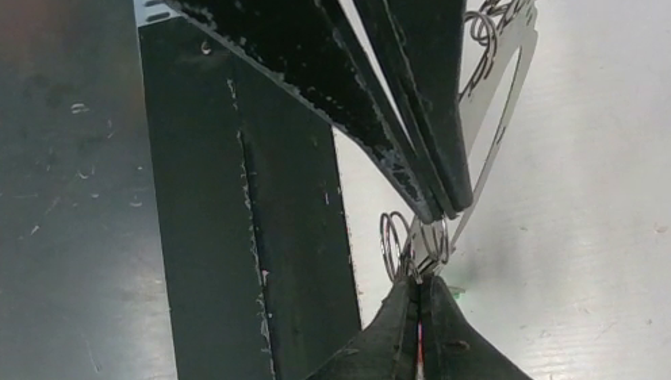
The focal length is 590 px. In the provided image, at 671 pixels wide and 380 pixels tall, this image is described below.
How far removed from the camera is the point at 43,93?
1.470 ft

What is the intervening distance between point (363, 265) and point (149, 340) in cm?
15.4

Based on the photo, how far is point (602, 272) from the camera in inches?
12.89

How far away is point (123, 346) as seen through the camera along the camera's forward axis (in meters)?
0.41

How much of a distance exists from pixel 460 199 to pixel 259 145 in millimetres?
273

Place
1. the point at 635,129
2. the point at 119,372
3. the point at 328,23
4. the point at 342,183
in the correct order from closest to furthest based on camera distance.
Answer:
the point at 328,23 < the point at 635,129 < the point at 342,183 < the point at 119,372

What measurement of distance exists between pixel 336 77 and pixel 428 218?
5.2 cm

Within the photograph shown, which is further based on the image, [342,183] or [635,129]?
[342,183]

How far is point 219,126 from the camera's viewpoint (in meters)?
0.41

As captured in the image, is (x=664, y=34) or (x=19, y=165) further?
(x=19, y=165)

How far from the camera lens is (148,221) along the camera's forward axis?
41.5 centimetres

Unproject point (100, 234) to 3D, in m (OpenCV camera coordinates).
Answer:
(-0.157, 0.031, 0.424)

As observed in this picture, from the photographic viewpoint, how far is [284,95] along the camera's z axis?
1.300 feet

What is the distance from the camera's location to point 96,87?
1.432ft

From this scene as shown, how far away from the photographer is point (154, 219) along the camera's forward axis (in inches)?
16.28

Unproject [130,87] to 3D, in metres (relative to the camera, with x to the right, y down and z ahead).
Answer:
(-0.137, -0.070, 0.429)

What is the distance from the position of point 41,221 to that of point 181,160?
112 mm

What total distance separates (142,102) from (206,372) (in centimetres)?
18.7

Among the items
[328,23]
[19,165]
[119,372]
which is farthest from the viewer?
[19,165]

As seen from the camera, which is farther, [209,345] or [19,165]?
[19,165]

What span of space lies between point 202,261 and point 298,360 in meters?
0.09

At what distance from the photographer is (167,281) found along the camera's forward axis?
40.6 cm

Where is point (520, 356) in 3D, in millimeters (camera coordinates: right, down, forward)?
(112, 101, 336)
